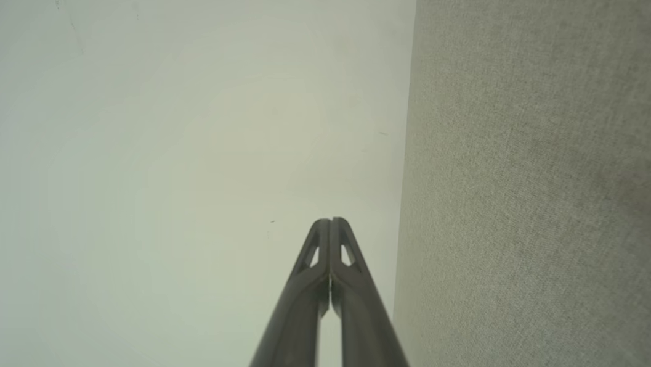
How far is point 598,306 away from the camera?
123mm

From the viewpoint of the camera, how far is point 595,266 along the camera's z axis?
0.126m

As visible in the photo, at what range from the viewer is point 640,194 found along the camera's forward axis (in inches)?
4.27

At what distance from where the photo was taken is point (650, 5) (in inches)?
4.20

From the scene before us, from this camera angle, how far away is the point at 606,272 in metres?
0.120

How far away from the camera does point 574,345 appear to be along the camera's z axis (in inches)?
5.26

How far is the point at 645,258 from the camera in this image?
104 millimetres

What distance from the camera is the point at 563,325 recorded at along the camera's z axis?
0.463ft
